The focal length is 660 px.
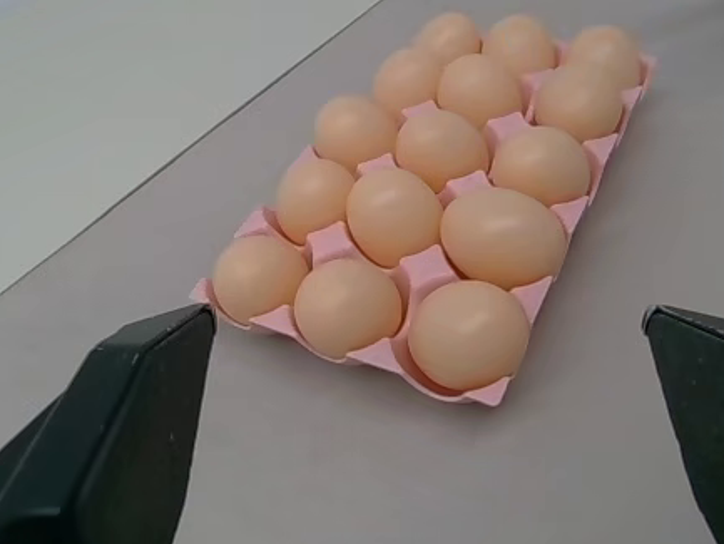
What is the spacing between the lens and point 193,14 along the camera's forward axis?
1.742 ft

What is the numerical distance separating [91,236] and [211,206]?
0.222 ft

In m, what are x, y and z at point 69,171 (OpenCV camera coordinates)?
(-0.180, -0.062, 0.404)

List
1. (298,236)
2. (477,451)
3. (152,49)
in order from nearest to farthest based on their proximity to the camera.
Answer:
(477,451), (298,236), (152,49)

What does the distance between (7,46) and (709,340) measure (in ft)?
2.048

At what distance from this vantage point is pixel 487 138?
30.4 cm

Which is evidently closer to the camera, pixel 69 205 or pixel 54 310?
pixel 54 310

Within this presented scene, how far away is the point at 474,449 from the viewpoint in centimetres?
23.1

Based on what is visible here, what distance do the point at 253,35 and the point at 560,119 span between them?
0.911ft

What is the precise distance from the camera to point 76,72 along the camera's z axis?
1.639 feet

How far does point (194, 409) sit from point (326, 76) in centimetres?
36.3

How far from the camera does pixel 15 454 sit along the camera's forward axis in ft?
0.211

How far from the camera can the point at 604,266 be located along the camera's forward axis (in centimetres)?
27.9

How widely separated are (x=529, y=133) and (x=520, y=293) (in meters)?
0.076

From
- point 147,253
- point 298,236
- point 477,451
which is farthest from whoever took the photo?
point 147,253

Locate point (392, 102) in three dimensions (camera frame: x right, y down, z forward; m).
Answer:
(0.015, -0.085, 0.333)

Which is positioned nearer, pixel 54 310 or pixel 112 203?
pixel 54 310

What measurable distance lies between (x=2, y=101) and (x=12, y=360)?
274 millimetres

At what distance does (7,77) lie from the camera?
20.44 inches

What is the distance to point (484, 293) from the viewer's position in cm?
23.3

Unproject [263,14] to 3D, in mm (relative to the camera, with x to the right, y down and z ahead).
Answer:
(-75, -197, 506)

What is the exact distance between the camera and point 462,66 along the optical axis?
316 millimetres

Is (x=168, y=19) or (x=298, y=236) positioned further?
(x=168, y=19)
